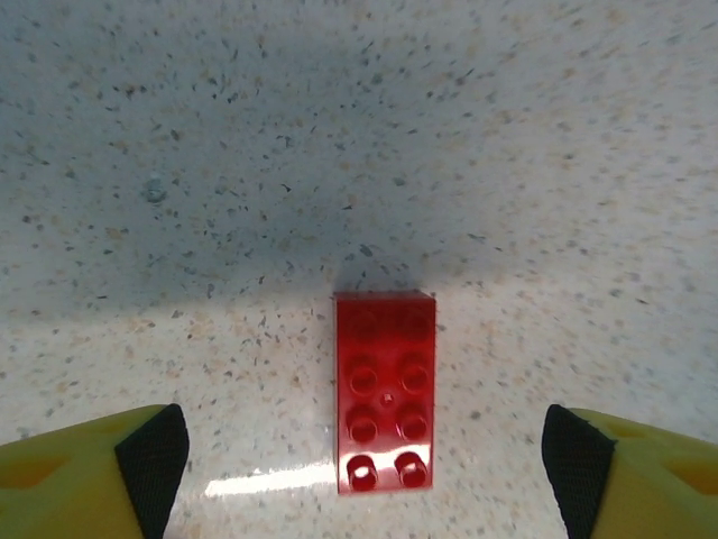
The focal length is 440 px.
From this vantage point, how far off is the red lego brick (inches)? Answer in JSON.
=> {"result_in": 5.3}
The red lego brick width (inches)? Answer in JSON.
=> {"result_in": 1.2}
Let me know the length of the red lego brick. Measure in inches. Answer in JSON.
=> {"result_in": 2.5}
